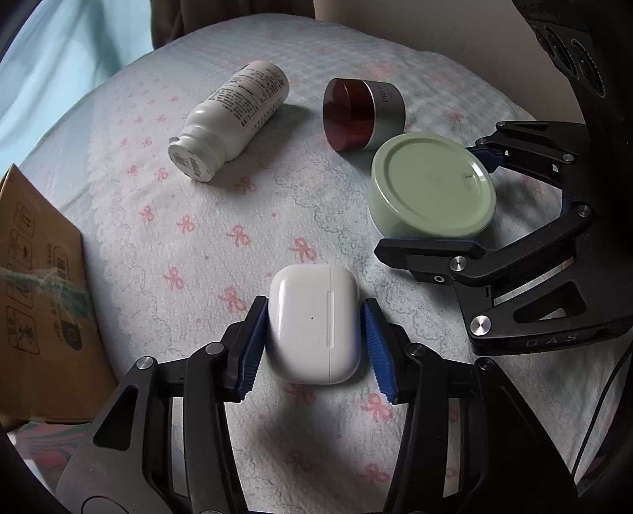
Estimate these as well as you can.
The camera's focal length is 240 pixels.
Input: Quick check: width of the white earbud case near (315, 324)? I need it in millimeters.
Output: 40 mm
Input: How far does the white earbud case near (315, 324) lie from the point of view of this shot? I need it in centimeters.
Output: 9.9 cm
